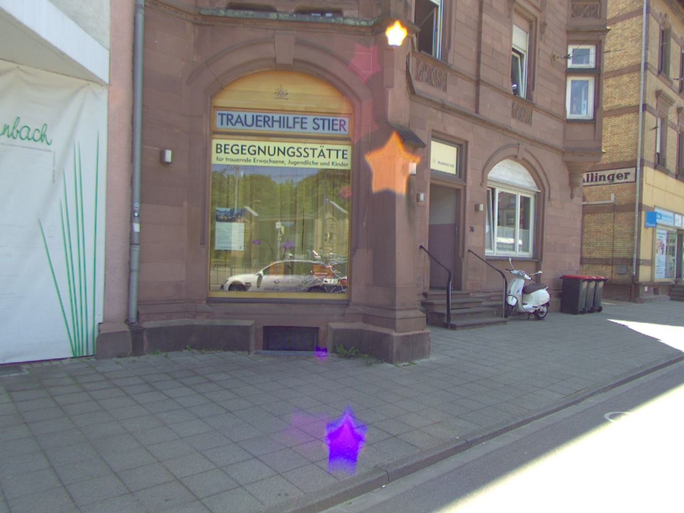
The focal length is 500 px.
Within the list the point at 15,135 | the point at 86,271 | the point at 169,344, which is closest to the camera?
the point at 15,135

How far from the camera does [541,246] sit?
46.2 ft

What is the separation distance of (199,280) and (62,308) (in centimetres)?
176

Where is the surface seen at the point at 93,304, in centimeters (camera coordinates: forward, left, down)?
(611, 310, 57)

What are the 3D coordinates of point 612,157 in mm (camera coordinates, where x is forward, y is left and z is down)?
(20735, -11020, -3896)

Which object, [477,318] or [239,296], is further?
[477,318]

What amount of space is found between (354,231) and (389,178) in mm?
927

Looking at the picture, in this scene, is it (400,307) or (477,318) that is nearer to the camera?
(400,307)

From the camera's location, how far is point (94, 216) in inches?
240

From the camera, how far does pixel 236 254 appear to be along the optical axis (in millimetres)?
7787

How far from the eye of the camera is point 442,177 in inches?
422

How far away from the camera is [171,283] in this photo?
22.3ft

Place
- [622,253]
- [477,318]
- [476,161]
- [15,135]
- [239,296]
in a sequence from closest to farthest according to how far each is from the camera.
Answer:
[15,135]
[239,296]
[477,318]
[476,161]
[622,253]

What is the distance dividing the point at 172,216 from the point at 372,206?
2815 mm

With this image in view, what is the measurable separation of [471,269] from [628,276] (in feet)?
39.3

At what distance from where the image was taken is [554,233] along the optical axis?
14371mm

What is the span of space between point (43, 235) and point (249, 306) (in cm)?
274

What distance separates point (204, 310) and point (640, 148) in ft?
64.1

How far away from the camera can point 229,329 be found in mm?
6833

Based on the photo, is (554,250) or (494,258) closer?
(494,258)

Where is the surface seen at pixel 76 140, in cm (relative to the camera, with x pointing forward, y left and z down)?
(595, 319, -134)

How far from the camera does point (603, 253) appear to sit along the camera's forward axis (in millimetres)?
20864

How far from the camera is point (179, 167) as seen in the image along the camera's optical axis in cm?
687
